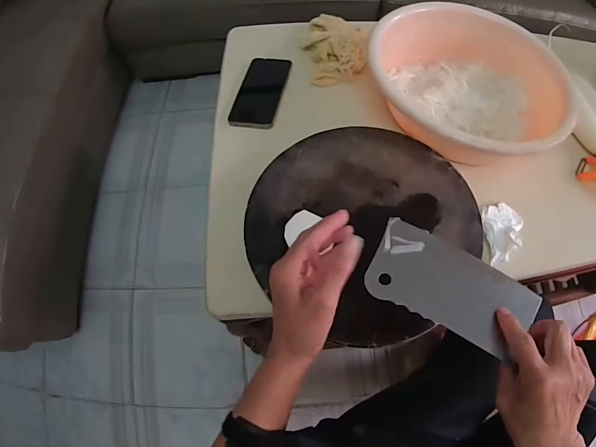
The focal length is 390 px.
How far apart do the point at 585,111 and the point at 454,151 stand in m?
0.327

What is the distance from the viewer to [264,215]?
516mm

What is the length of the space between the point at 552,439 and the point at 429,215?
1.085 feet

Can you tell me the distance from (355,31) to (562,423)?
0.709 metres

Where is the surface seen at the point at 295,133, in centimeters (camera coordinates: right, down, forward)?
(-0.6, -13.7, 59.6)

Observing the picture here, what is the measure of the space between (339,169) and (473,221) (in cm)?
19.7

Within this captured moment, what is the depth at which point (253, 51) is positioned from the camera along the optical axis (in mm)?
706

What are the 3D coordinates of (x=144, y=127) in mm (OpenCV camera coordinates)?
(-549, -315, 1277)

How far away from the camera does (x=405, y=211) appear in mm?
506

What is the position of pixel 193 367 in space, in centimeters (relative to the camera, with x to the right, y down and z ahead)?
(-27.7, 35.9, 92.9)

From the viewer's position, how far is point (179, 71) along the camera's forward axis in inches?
47.93

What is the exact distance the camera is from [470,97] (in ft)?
2.020

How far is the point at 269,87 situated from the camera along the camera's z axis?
0.670 m

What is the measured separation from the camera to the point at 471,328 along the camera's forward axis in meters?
0.320

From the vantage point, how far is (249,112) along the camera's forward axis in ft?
2.103

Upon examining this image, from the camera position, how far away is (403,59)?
64.3cm
